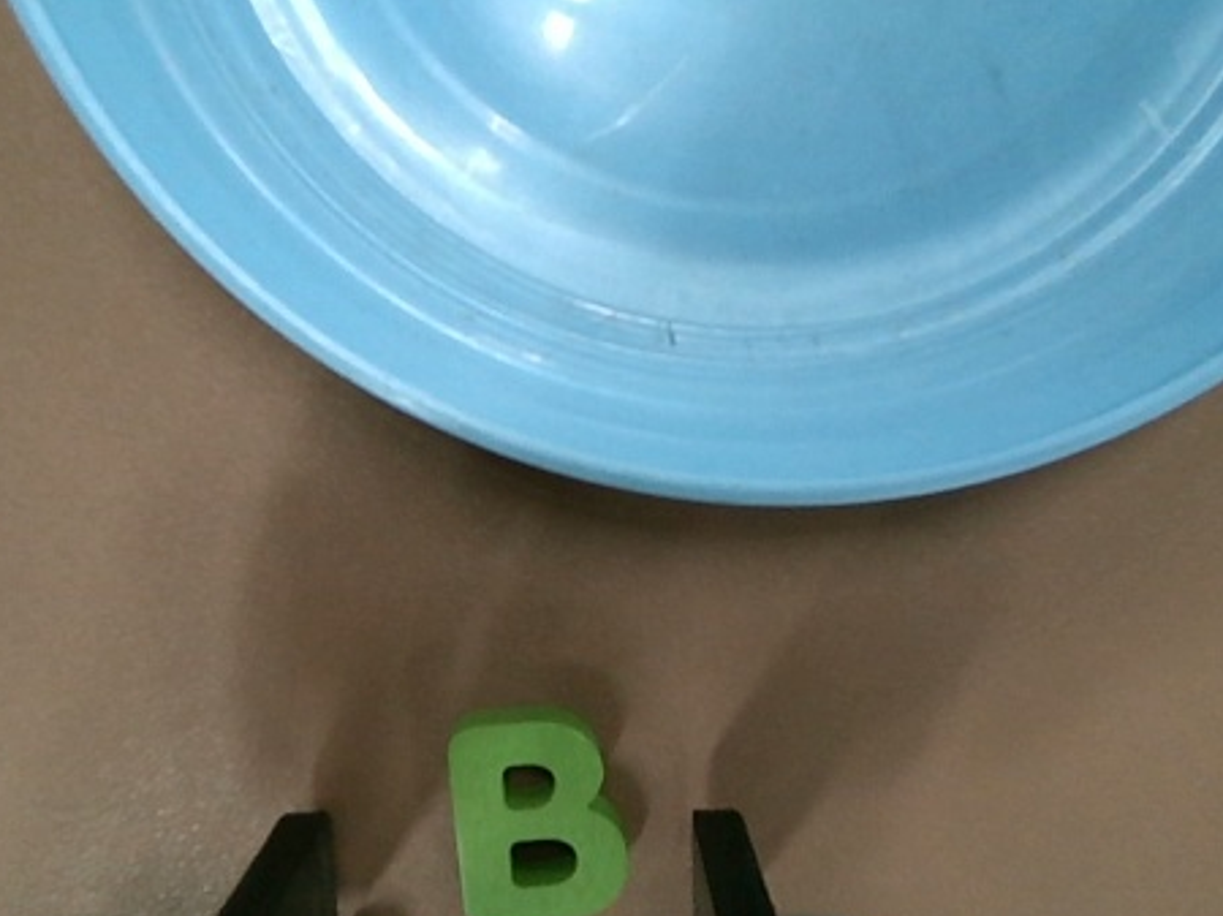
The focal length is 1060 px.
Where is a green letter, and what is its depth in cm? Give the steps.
Position in the image: (534, 819)
Opposite edges: (454, 826), (610, 807)
Size in the image = sqrt((610 - 454)^2 + (826 - 807)^2) = 157 px
Physical size: about 2.3 cm
Depth = focal length * physical size / size in the image = 1060 * 2.3 / 157 = 15.5 cm
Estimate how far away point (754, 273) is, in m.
0.144
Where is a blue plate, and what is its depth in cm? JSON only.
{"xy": [786, 161], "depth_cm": 14.4}
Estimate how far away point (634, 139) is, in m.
0.144
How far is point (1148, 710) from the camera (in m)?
0.160
